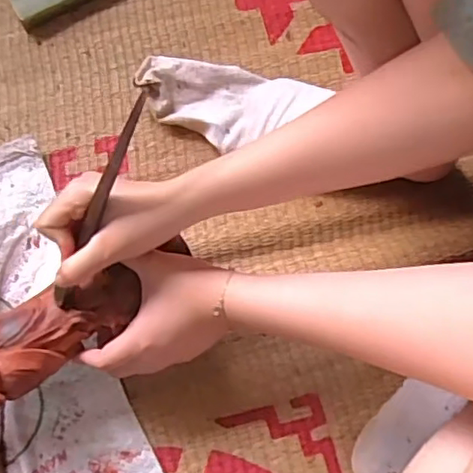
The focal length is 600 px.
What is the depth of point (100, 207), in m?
0.420
